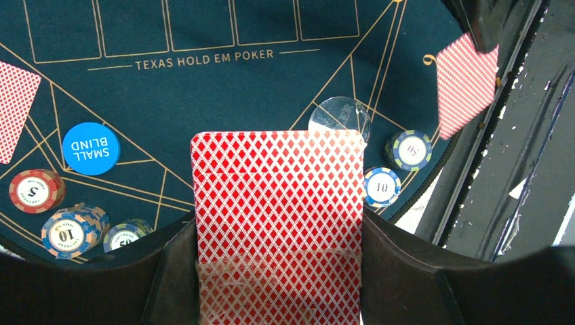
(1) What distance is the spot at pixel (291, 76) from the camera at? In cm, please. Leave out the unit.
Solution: 29.1
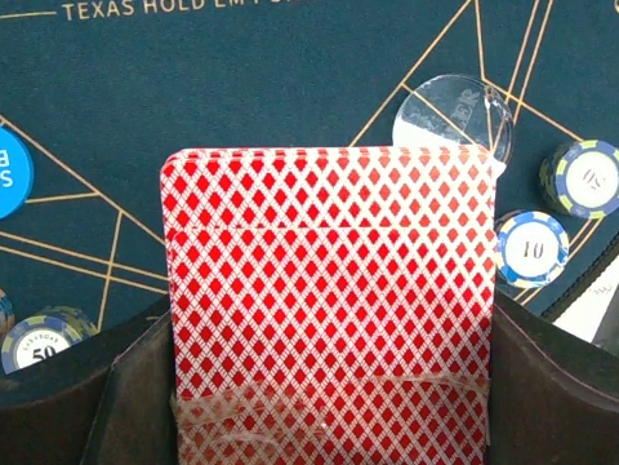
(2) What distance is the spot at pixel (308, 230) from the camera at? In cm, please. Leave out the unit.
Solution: 10.8
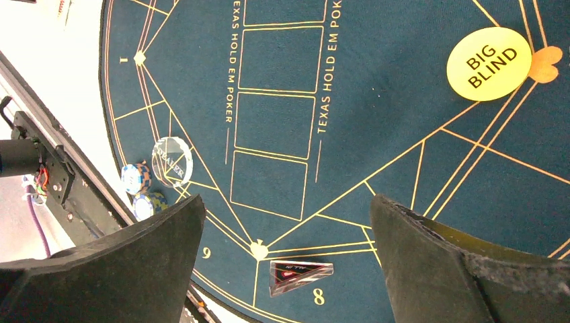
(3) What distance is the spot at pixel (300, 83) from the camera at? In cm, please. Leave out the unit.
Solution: 27.7
